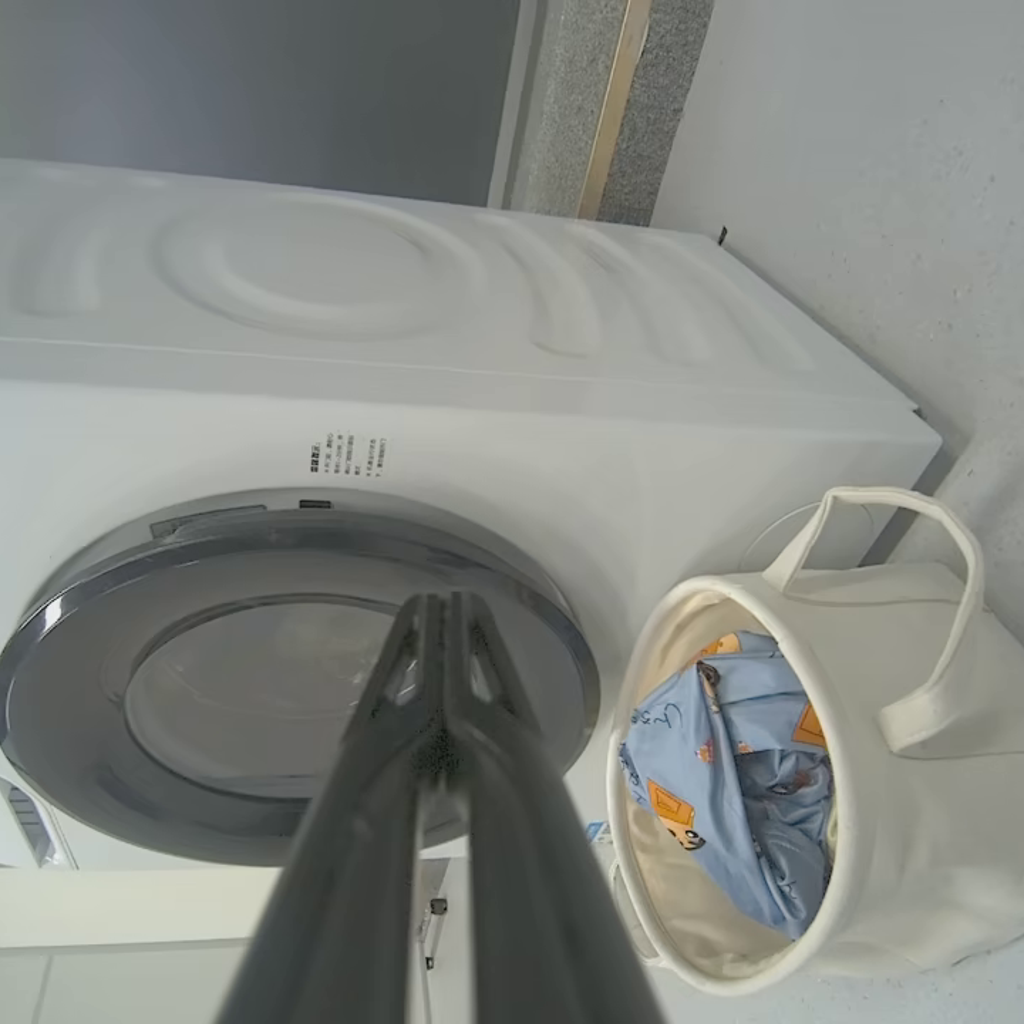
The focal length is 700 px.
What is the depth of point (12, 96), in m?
1.057
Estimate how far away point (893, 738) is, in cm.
35.3
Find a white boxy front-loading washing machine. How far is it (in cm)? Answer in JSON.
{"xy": [130, 417], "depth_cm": 40.9}
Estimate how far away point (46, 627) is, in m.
0.447
